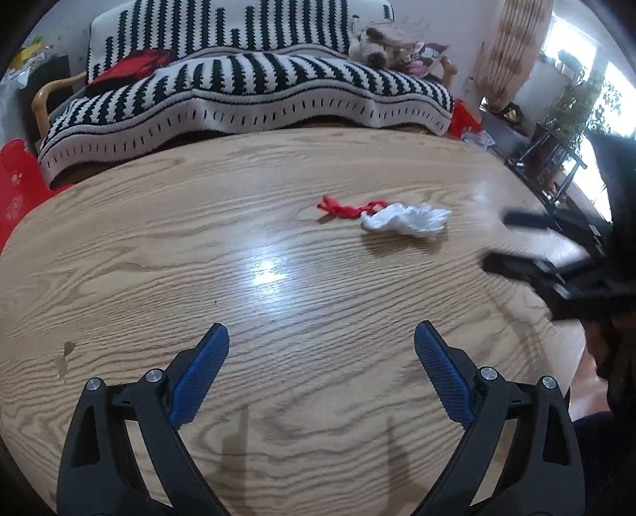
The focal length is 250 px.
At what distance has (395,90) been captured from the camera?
2.298ft

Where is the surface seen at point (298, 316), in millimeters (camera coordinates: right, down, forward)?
(-16, 45, 185)

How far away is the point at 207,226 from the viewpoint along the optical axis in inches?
8.75

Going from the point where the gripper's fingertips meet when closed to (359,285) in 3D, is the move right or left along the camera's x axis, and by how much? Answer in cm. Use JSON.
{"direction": "right", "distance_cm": 3.5}

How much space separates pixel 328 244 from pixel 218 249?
0.339ft

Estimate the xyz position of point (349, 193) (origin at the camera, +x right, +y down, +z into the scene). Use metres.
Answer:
(0.036, -0.075, 0.280)

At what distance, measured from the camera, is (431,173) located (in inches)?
13.72

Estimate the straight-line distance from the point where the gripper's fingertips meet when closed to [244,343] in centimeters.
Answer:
7.0

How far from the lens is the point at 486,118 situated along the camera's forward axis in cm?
178.4

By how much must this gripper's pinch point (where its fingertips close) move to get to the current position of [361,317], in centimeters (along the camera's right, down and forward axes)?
(3.5, 1.4, 6.1)

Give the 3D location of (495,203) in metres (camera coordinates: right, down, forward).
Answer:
(0.315, -0.098, 0.345)

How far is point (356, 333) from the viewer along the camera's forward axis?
182 mm

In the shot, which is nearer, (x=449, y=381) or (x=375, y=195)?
(x=449, y=381)

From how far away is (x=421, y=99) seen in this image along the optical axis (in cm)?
74.8

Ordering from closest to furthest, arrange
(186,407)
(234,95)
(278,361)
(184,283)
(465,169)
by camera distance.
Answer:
1. (186,407)
2. (278,361)
3. (184,283)
4. (465,169)
5. (234,95)

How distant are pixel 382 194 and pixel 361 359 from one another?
20.0 cm

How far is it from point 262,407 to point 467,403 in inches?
5.18

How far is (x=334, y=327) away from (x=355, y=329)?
17mm

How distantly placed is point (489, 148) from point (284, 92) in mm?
2249

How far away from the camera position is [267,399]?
14.4 cm

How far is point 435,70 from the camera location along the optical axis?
2.494ft

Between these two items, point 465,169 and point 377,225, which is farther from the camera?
point 465,169

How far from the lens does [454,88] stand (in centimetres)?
150.6

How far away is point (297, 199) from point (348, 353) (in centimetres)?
16.9

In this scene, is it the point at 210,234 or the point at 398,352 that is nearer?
the point at 398,352

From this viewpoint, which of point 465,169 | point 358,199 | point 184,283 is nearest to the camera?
point 184,283

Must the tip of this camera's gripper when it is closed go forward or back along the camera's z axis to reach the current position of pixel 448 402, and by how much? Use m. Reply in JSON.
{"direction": "back", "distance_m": 0.060}
